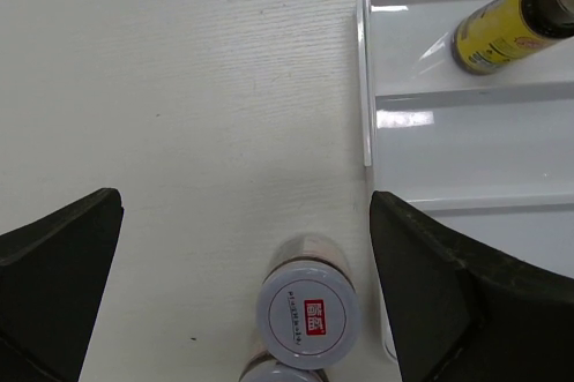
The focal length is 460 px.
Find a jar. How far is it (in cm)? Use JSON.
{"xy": [307, 298], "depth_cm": 25.9}
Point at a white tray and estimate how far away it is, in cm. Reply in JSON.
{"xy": [517, 156], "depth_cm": 32.9}
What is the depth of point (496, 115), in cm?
33.1
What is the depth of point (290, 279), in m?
0.261
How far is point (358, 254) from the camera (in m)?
0.349
